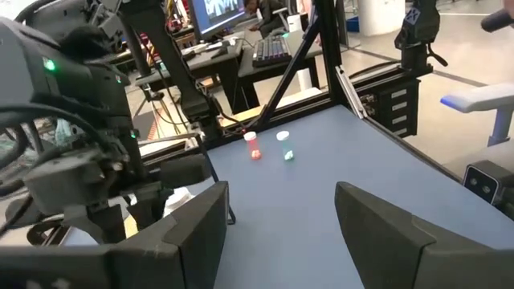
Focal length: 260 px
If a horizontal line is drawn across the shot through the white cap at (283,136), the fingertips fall below it.
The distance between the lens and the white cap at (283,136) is 22in.
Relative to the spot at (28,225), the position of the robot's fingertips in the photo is higher.
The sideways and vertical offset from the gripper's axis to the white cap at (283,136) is 2in to the right and 4in down.
